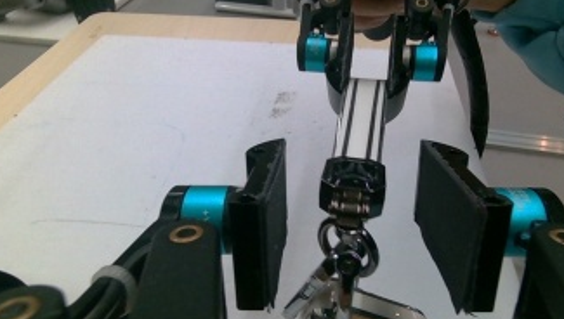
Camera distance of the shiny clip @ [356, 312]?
About 3.7 in
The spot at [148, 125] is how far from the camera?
About 16.7 in
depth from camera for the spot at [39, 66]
About 22.0 in
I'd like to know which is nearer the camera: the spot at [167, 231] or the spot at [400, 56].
The spot at [167, 231]
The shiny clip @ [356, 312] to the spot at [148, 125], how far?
About 14.8 in
